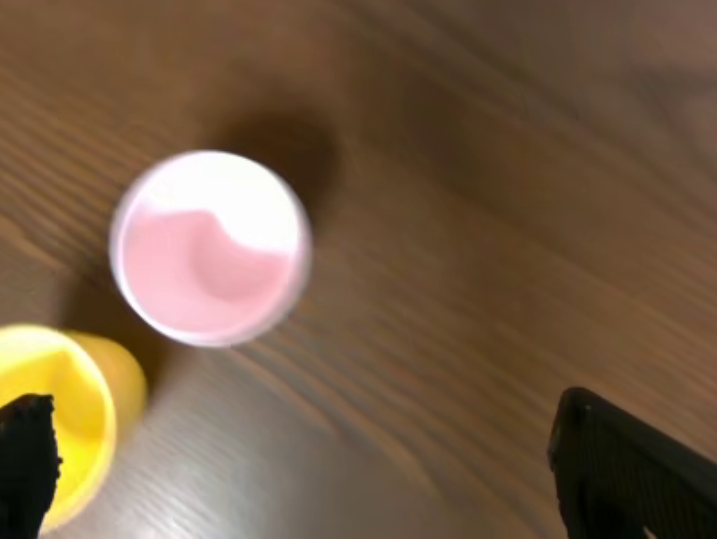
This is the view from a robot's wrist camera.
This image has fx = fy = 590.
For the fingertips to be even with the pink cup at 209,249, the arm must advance 17cm.
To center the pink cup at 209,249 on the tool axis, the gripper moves 4cm to the left and 7cm down.
